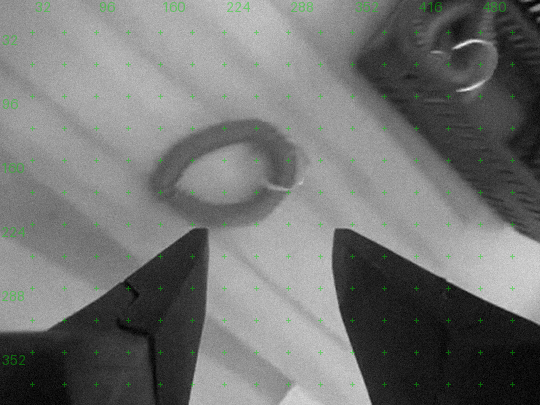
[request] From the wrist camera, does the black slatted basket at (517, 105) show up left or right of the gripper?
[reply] right
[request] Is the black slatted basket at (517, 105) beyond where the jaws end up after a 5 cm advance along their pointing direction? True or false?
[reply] true
